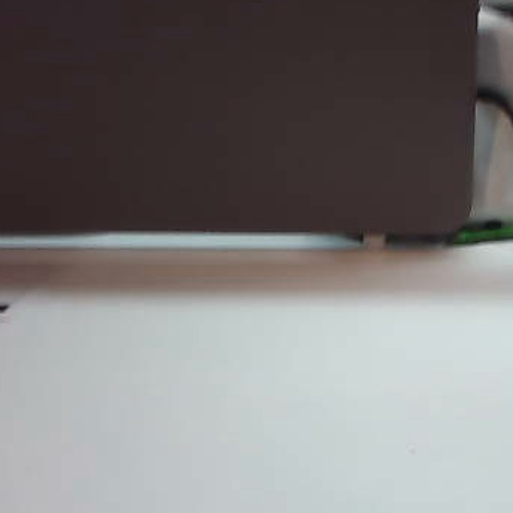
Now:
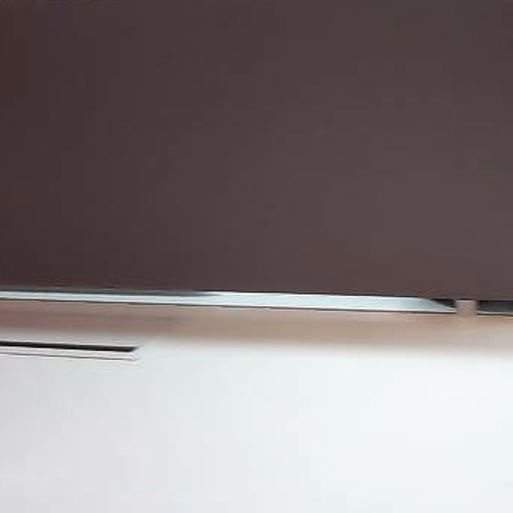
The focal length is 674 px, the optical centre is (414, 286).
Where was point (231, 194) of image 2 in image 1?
[105, 125]
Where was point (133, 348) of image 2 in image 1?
[4, 307]
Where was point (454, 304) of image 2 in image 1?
[363, 239]
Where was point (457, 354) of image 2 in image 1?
[365, 298]
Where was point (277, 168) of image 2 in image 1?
[156, 96]
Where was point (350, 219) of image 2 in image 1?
[244, 152]
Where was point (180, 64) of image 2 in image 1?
out of view
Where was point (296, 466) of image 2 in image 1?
[192, 443]
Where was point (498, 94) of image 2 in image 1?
[400, 13]
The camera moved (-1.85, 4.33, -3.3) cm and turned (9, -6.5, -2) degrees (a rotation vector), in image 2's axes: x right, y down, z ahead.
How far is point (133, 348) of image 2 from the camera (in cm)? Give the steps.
In image 1: (4, 307)
Lens distortion: small
With the camera's turn undone = (4, 307) rotated by (-9, 6.5, 2) degrees = (95, 397)
Disparity in y = 397 - 348 = 49 px
Pixels from centre = 397 - 286 = 111 px
Depth = (focal length · move down - pixels from centre · move ahead) / disparity = (674 · 4.33 - 111 · (-3.3)) / 49 = (2918.42 - (-366.3)) / 49 = 3284.72 / 49 = 67.0 cm
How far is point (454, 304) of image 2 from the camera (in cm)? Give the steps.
In image 1: (363, 239)
Lens distortion: small
With the camera's turn undone = (363, 239) rotated by (-9, 6.5, 2) degrees = (440, 345)
Disparity in y = 345 - 304 = 41 px
Pixels from centre = 345 - 286 = 59 px
Depth = (focal length · move down - pixels from centre · move ahead) / disparity = (674 · 4.33 - 59 · (-3.3)) / 41 = (2918.42 - (-194.7)) / 41 = 3113.12 / 41 = 75.9 cm
